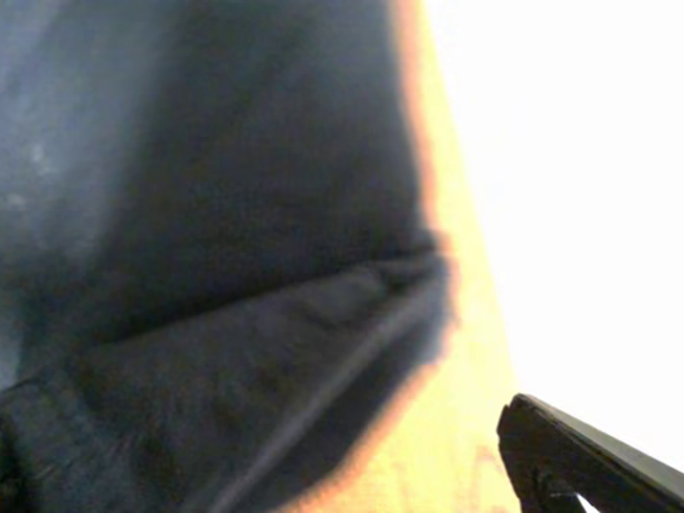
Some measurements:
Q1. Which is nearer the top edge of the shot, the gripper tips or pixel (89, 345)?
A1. pixel (89, 345)

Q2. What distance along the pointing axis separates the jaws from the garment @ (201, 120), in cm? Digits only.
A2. 23.1

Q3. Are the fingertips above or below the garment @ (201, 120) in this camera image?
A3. below

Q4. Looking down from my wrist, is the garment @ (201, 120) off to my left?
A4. yes

